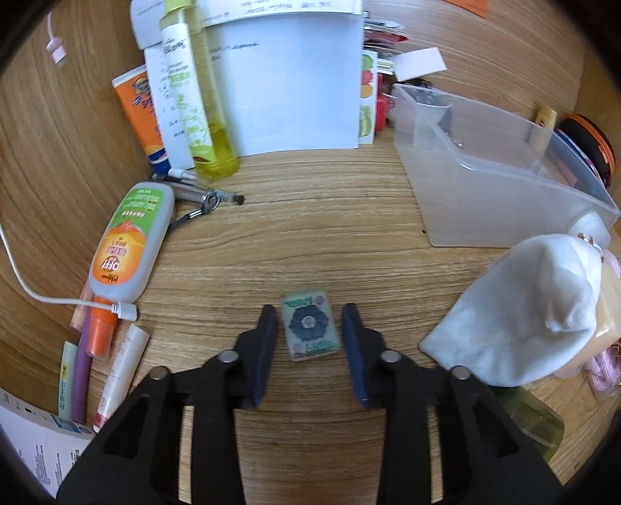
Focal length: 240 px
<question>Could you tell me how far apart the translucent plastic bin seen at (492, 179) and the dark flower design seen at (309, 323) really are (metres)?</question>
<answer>0.128 m.</answer>
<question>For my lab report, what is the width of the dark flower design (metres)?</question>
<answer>0.019 m.</answer>
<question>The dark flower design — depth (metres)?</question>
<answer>0.118 m.</answer>
